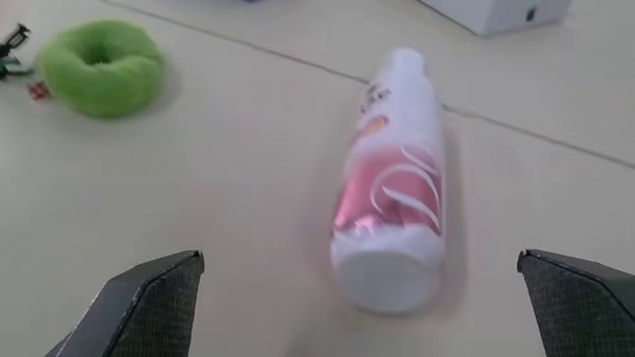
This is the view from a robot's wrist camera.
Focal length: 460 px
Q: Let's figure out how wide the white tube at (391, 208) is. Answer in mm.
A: roughly 36 millimetres
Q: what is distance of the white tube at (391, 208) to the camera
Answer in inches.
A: 5.6 inches.
